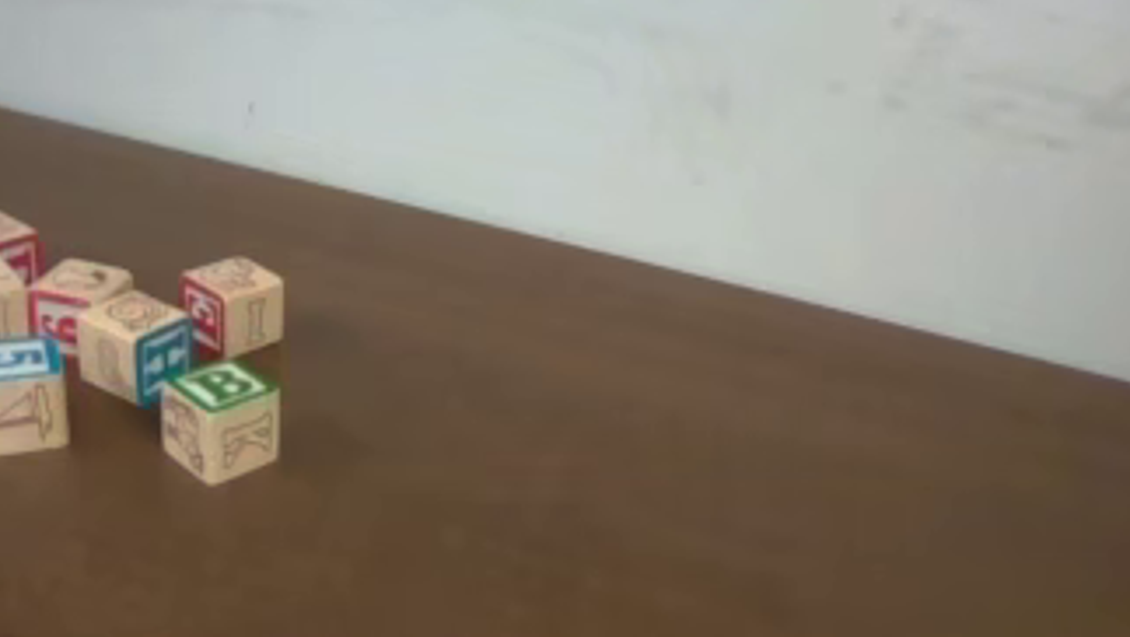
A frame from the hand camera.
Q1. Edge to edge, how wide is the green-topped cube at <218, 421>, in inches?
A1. 1.6

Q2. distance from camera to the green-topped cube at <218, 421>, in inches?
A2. 15.6

